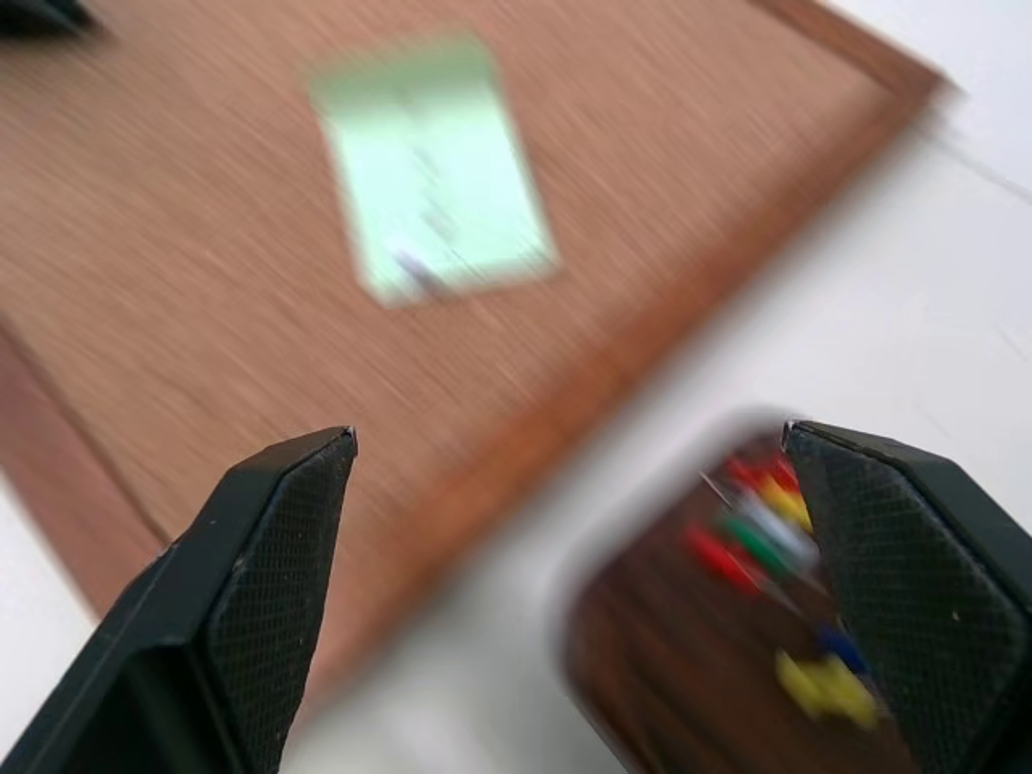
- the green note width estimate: 0.054 m
